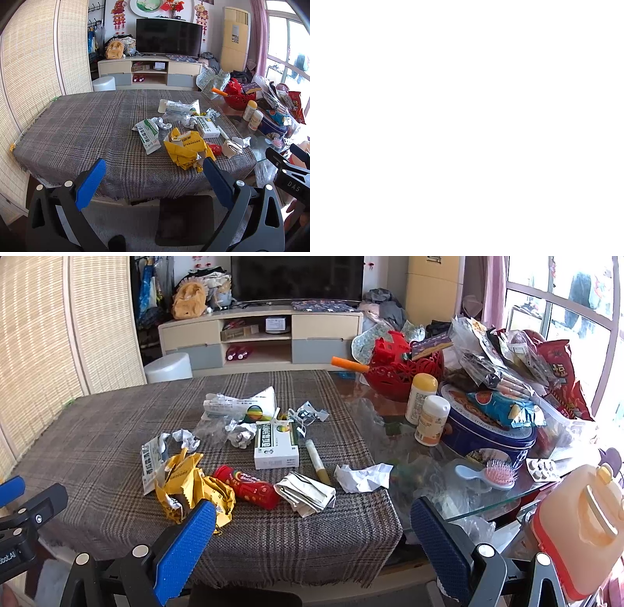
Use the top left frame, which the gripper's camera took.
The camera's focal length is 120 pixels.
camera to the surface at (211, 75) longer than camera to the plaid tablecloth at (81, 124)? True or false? true
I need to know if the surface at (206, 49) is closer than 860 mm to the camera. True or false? false
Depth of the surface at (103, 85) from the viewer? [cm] ~125.0 cm
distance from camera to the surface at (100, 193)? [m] ~0.292 m
